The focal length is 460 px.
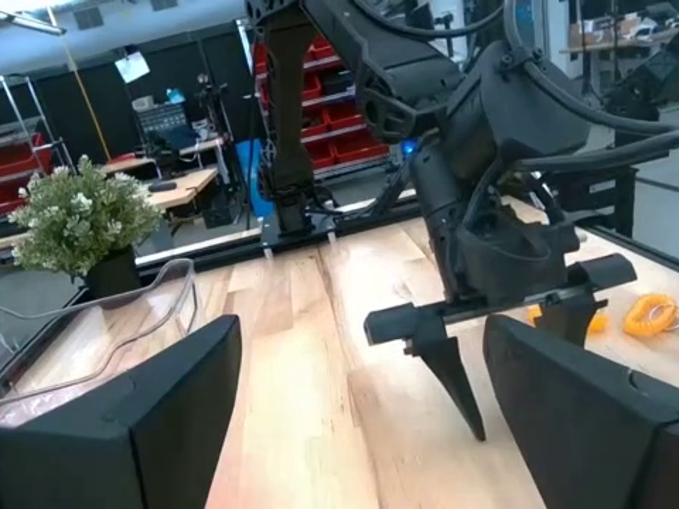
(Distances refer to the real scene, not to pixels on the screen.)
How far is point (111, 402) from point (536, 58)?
0.932 ft

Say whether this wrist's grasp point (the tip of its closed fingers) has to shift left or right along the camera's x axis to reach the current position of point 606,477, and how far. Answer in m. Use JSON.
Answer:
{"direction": "right", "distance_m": 0.033}

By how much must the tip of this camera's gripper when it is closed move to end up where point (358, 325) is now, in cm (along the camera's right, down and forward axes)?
(1.3, 5.5, 37.5)

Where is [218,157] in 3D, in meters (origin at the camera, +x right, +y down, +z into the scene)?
(-0.923, -0.737, 3.468)

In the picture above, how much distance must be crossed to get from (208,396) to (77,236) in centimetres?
61.7

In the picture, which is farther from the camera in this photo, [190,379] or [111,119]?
[111,119]

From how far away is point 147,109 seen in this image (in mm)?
3451

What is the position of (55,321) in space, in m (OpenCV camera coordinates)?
(-0.418, 0.099, 0.656)

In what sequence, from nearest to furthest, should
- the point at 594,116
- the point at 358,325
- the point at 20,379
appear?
the point at 594,116, the point at 358,325, the point at 20,379

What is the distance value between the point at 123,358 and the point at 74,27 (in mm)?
3862

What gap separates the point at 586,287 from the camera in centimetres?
30.4

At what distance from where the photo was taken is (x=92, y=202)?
1.995 feet

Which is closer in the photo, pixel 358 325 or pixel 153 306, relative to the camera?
pixel 358 325

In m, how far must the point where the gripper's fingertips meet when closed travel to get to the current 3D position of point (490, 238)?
0.194

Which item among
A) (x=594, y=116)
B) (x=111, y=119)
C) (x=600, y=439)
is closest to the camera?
(x=600, y=439)

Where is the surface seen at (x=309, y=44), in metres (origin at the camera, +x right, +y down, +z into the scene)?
(-0.037, -0.250, 0.546)

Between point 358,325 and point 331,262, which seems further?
point 331,262

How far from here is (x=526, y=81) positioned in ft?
0.855

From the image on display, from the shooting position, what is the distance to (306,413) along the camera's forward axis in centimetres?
37.2

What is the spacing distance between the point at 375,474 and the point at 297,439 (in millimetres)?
72

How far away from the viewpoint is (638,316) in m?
0.394

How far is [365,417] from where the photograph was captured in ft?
1.163

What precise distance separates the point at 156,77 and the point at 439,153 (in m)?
3.818

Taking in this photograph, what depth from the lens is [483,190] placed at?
0.927 feet

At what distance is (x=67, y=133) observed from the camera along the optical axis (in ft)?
11.553

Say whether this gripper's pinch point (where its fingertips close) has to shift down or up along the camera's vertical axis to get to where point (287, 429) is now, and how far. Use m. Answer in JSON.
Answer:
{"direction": "down", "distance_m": 0.119}

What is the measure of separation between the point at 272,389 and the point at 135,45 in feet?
12.563
